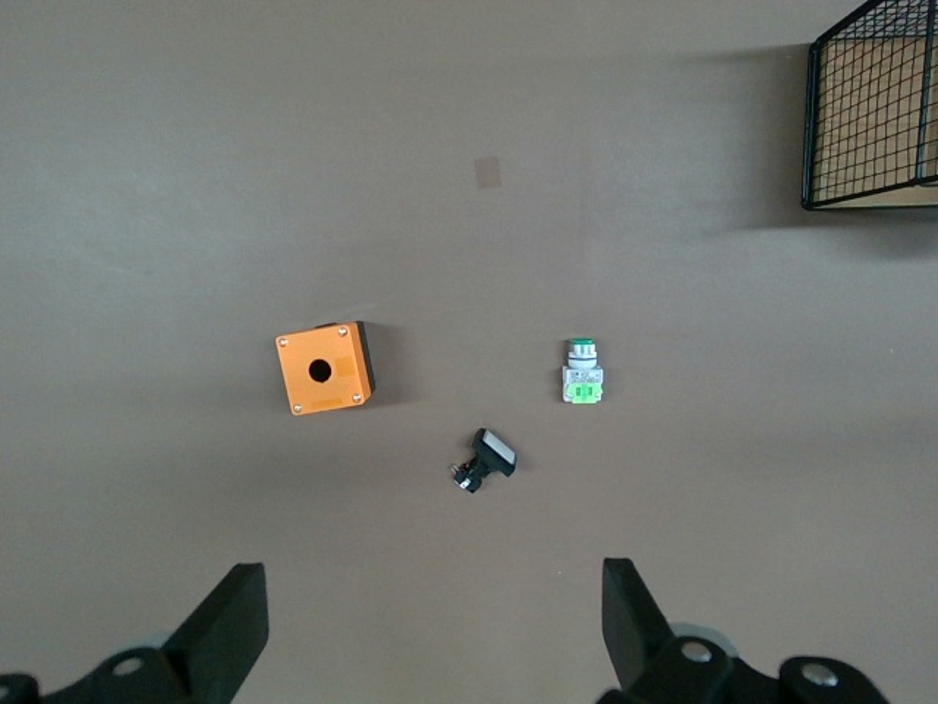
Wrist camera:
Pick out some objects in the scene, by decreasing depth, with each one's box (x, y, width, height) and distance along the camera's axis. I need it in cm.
1. green and white push button: [563, 339, 41, 66]; 57.0 cm
2. orange box: [276, 321, 99, 94]; 54.1 cm
3. black wire basket: [802, 0, 136, 210]; 50.1 cm

